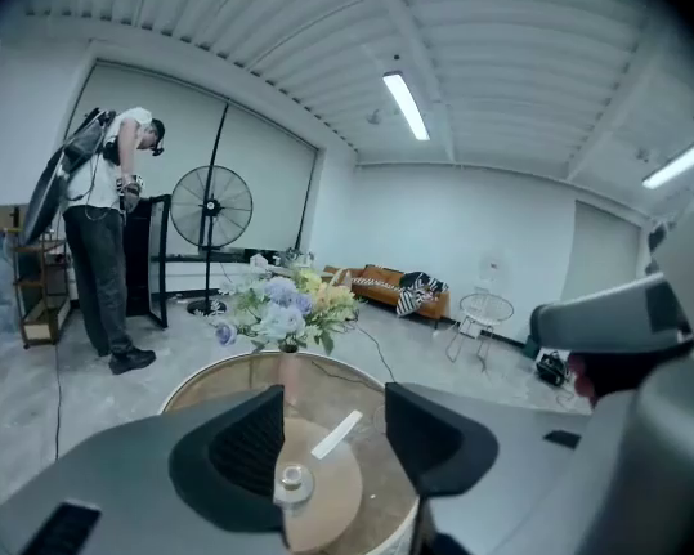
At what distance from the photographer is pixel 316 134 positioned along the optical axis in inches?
104.96

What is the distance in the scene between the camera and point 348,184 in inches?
143.13

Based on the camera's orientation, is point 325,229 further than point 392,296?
Yes

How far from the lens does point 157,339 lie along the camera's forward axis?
0.943 meters

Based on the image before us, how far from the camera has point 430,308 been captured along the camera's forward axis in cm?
260.1

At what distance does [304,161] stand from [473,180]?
2.724 metres

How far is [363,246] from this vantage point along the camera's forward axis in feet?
12.114

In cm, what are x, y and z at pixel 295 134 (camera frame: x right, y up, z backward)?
(-74.4, 222.8, -257.5)

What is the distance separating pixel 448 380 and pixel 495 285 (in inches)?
72.61

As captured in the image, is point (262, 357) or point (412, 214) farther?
point (412, 214)

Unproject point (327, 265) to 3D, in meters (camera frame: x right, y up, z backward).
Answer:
(-0.343, 0.211, -3.442)

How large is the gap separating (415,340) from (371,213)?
2.468 metres

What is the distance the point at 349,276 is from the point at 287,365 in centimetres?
268.8

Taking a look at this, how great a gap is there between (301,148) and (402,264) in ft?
8.389

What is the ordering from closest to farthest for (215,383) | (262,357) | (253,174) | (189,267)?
1. (215,383)
2. (262,357)
3. (189,267)
4. (253,174)

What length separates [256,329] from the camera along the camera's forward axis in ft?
0.986

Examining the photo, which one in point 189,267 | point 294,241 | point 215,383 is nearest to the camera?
point 215,383

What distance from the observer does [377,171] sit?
3.508m

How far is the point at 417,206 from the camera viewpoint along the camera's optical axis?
3.174m

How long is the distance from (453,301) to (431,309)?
2.015 ft

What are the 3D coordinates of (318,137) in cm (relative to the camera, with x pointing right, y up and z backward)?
(-40.6, 225.1, -272.3)

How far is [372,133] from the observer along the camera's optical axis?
278.5cm

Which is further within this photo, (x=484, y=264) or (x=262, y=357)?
(x=484, y=264)
